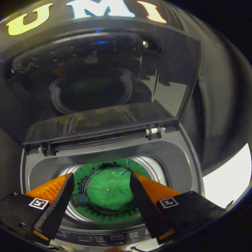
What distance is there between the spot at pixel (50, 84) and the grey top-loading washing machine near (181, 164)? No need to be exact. About 284 mm
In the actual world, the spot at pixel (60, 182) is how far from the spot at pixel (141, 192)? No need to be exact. About 92 mm
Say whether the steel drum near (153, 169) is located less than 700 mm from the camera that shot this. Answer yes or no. Yes
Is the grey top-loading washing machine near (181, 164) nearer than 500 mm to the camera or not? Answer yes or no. Yes
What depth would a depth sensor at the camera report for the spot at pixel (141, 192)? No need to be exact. About 99 mm
